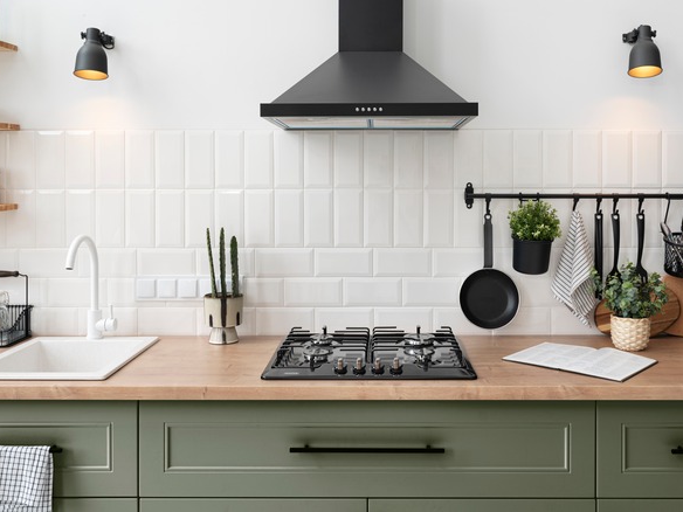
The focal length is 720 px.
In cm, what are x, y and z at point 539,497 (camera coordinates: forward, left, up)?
(199, -55, -68)

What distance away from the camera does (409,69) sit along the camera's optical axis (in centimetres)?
237

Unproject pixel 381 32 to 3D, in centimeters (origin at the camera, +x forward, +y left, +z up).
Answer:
(251, -14, 78)

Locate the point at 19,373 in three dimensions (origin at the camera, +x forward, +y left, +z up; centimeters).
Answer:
(213, 93, -34)

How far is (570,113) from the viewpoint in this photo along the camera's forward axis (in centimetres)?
262

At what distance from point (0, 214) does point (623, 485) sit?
233 cm

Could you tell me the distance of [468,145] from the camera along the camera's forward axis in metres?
2.64

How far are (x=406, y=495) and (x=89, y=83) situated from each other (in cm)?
185

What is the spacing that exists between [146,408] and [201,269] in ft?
2.58

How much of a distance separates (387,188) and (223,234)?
622 millimetres

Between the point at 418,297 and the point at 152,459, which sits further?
the point at 418,297

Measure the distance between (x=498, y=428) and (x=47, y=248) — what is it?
1.78 metres

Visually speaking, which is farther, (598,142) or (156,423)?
(598,142)

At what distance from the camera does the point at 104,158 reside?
2.72 meters

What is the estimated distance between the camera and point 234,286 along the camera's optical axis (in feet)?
8.47

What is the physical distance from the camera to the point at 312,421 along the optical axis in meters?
2.01

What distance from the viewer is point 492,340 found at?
2582 mm

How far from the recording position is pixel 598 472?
6.46 ft

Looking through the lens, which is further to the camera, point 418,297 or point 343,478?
point 418,297

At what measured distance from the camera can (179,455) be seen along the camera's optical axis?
6.67 feet

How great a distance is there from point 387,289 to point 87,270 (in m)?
1.13
